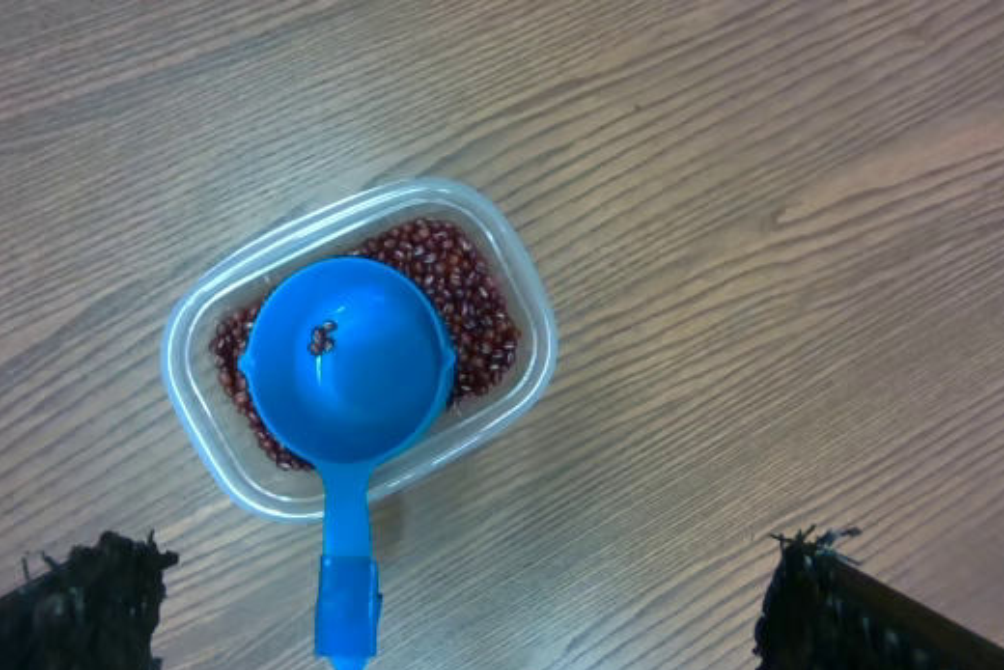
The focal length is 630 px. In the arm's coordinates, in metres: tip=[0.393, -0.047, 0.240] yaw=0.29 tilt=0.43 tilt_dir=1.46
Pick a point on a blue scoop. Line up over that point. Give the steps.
Blue scoop: at (342, 358)
Going straight down, the gripper lands at: (399, 411)
Gap right in the image ≈ -0.025 m
Gap up in the image ≈ 0.022 m
Image right, in the arm's axes = (cos(yaw), sin(yaw)) = (cos(0.29), sin(0.29)) = (0.958, 0.286)
Image up, in the arm's axes = (-sin(yaw), cos(yaw)) = (-0.286, 0.958)
Move = gap right * image right + gap up * image up = -0.025 * (0.958, 0.286) + 0.022 * (-0.286, 0.958) = (-0.030, 0.014) m
Goal = tip + move = (0.393, -0.047) + (-0.030, 0.014) = (0.363, -0.033) m
Length of the move = sqrt((-0.030)^2 + 0.014^2) = 0.033 m
Lined up before moving (within 0.02 m)? 0.033 >= 0.02, so no
